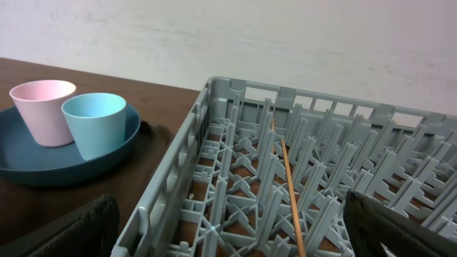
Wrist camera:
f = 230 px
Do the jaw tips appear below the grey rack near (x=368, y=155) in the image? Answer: yes
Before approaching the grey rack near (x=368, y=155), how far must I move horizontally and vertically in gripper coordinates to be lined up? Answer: right: 26.4 cm / down: 15.5 cm
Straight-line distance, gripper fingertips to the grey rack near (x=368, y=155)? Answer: roughly 42.8 cm
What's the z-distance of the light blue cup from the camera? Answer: roughly 28.7 cm
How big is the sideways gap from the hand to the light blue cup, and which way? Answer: left: 15.5 cm
